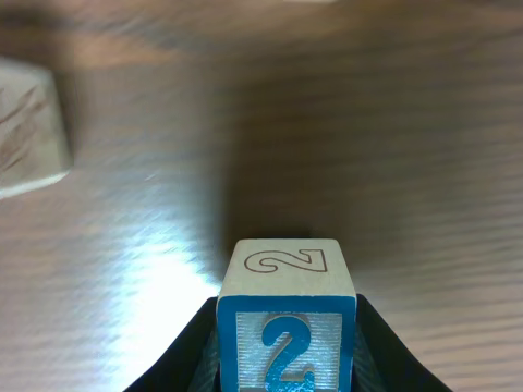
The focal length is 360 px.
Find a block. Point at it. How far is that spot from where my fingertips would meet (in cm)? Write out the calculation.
Where the fingertips would meet: at (279, 324), depth ≈ 9.5 cm
Block: at (287, 298), depth ≈ 7.2 cm
Ahead = object depth - fingertip depth = 7.2 - 9.5 = -2.3 cm
Right of the fingertips ≈ 0.2 cm
Down from the fingertips ≈ -1.4 cm
Straight-line distance = √(ahead² + right² + down²) = √((-2.3)² + 0.2² + (-1.4)²) = 2.7 cm
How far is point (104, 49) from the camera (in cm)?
9.6
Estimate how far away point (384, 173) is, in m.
0.103
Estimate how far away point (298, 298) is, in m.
0.072
